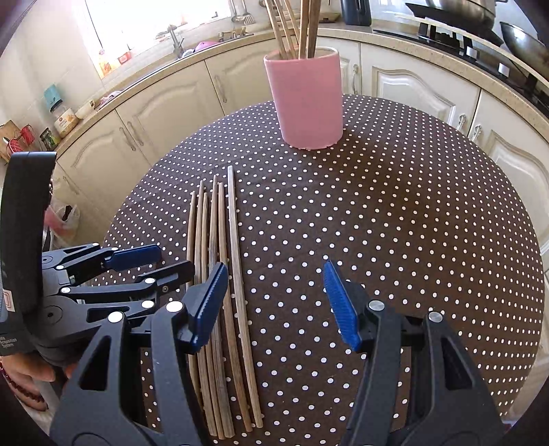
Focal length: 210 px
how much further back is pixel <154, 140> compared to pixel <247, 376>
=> 0.711m
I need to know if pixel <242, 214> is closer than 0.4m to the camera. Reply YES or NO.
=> YES
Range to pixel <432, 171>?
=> 0.184m
